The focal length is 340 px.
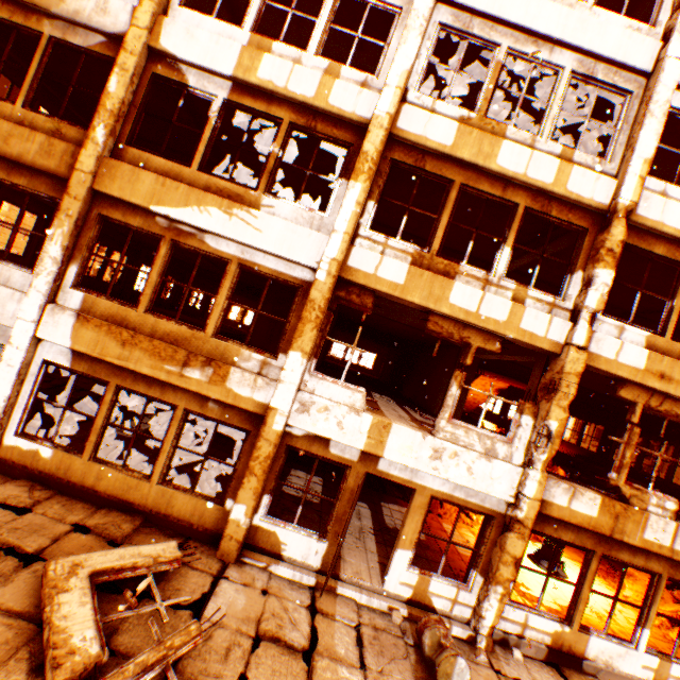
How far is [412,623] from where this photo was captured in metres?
6.27

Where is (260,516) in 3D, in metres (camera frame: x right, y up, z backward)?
(-1.54, -3.44, -6.61)

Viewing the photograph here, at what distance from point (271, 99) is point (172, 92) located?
135 inches

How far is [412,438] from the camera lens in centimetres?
654

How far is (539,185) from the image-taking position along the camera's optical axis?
6.73 meters

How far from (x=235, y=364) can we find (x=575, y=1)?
33.2 ft

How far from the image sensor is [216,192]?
671cm

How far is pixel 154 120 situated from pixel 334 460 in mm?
10919

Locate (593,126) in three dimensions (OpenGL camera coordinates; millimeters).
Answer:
(6265, 5267, -8406)

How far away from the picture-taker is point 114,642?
164 inches

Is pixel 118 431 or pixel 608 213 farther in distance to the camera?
pixel 118 431

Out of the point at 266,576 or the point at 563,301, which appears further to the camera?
the point at 563,301

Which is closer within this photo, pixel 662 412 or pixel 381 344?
pixel 662 412

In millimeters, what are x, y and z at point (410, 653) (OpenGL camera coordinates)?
(1163, -5169, -5598)

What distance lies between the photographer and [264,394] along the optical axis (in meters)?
6.49

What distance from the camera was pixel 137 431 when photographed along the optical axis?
21.7ft

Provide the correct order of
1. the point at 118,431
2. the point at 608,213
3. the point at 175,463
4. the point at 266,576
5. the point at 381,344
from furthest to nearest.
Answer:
the point at 381,344, the point at 118,431, the point at 175,463, the point at 608,213, the point at 266,576

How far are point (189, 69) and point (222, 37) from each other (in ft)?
3.04

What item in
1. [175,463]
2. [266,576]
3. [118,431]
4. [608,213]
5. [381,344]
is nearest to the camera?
[266,576]

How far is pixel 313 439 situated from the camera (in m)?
6.62

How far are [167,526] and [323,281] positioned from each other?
5560 millimetres

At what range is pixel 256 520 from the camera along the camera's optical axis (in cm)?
655

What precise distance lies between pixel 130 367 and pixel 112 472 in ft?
6.76
